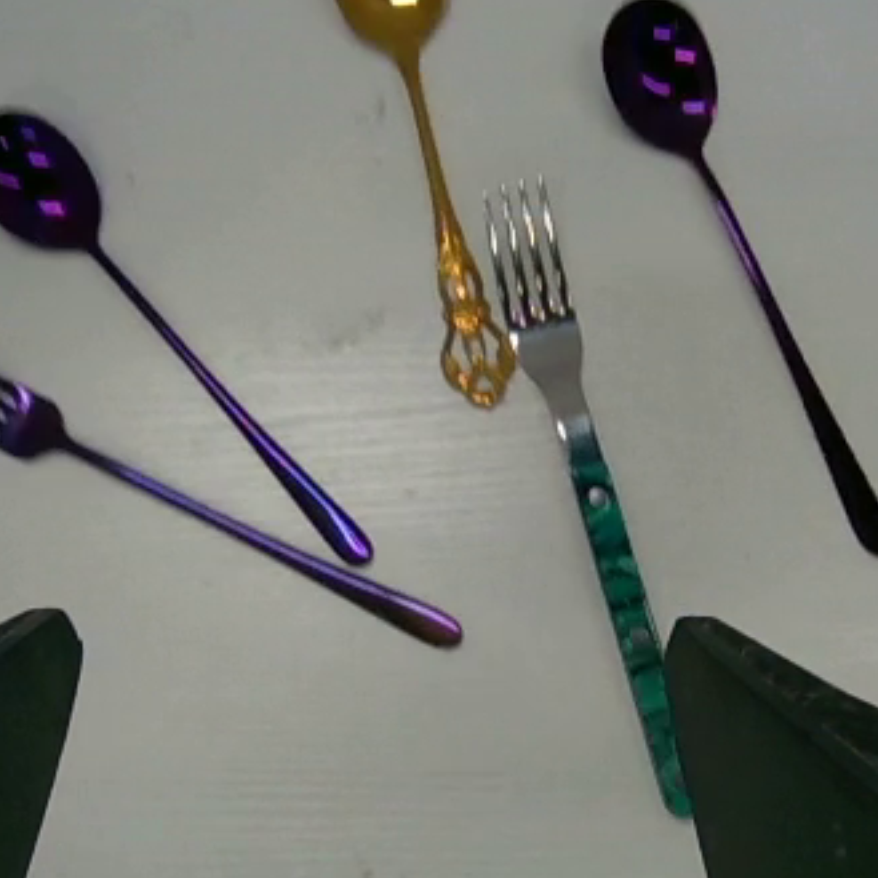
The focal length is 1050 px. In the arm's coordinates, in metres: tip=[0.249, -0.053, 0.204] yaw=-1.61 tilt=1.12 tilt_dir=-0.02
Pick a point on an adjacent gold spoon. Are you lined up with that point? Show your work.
Adjacent gold spoon: at (420, 100)
Spot straight below the gripper: (425, 708)
Offset right in the image ≈ -0.002 m
Offset up in the image ≈ 0.218 m
Image right, in the arm's axes = (cos(yaw), sin(yaw)) = (cos(-1.61), sin(-1.61)) = (-0.039, -0.999)
Image up, in the arm's axes = (-sin(yaw), cos(yaw)) = (0.999, -0.039)
Move = offset right × image right + offset up × image up = -0.002 × (-0.039, -0.999) + 0.218 × (0.999, -0.039) = (0.218, -0.007) m
New position = tip + move = (0.249, -0.053) + (0.218, -0.007) = (0.467, -0.060) m
Distance to move = √(0.218² + (-0.007)²) = 0.218 m
Lined up (within 0.02 m)? 0.218 ≥ 0.02, so no
